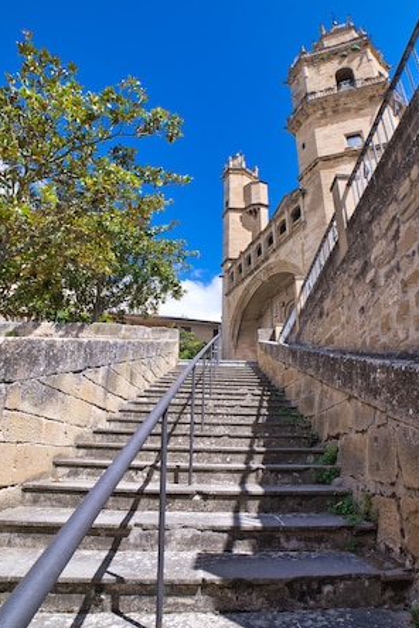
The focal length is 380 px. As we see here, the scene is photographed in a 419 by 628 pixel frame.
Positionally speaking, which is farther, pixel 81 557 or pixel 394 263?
pixel 394 263

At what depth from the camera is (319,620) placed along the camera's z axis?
1.79 metres

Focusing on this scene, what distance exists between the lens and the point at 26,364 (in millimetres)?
2788

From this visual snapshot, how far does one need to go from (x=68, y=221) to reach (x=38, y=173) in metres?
0.95

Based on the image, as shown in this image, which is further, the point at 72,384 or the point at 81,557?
the point at 72,384

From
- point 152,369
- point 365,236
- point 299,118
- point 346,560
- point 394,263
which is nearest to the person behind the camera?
point 346,560

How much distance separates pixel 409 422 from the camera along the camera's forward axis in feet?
6.07

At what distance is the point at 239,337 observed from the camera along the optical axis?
69.7 ft

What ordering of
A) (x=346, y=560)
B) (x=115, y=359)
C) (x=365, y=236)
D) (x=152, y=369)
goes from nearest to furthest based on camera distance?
(x=346, y=560), (x=365, y=236), (x=115, y=359), (x=152, y=369)

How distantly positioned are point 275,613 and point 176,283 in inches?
496

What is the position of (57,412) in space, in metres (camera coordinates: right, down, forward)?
(-1.20, 0.78, 3.18)

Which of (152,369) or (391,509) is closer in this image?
(391,509)

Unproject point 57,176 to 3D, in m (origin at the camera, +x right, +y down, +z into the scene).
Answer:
(-2.61, -2.41, 6.78)

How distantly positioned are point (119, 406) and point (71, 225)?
155 inches

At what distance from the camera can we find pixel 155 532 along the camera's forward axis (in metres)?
2.34

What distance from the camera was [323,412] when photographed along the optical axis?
3.63 meters

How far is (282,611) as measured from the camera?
1.87 m

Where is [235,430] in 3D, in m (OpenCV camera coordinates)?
(0.29, 1.24, 4.09)

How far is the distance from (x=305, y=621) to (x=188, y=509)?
1.10 m

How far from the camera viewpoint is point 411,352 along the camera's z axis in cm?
261

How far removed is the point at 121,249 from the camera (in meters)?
12.6

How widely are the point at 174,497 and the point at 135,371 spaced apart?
277 cm

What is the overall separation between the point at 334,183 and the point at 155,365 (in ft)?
13.5
